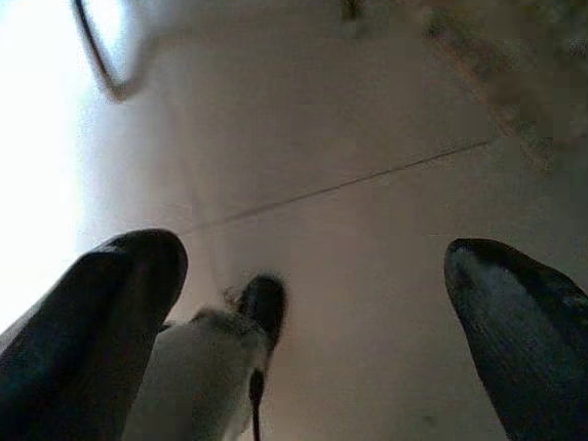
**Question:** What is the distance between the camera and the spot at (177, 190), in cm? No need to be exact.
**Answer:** I'd say 67 centimetres.

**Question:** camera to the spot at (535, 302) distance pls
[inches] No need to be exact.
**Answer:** 3 inches.

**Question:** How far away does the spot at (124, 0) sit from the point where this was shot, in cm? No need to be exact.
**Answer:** 68 centimetres or so.

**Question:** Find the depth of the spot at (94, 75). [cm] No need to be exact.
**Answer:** It's 68 centimetres away.

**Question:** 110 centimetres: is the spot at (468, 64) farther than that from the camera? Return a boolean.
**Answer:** False

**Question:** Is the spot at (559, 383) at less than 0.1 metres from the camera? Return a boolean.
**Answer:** True

